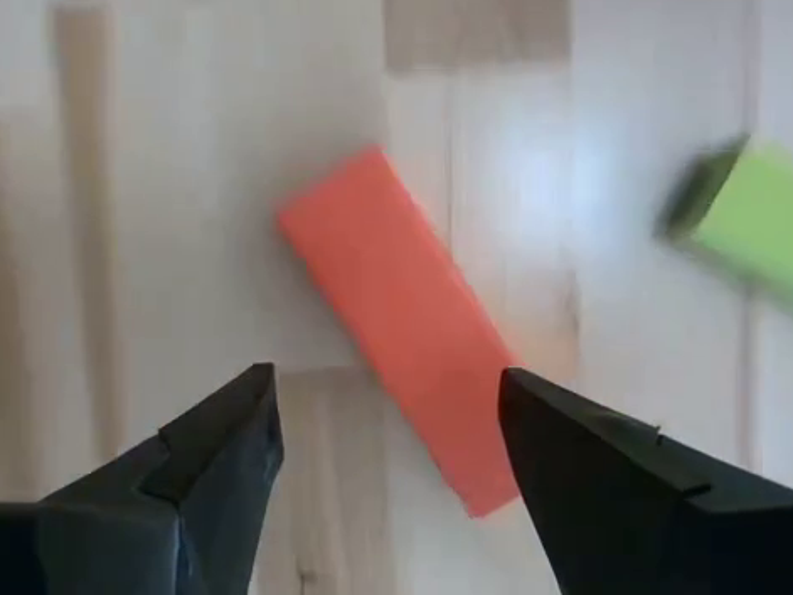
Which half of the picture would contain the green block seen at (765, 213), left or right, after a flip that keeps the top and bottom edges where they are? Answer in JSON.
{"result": "left"}
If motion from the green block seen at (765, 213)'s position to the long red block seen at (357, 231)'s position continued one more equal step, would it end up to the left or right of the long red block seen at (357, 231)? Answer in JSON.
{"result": "left"}
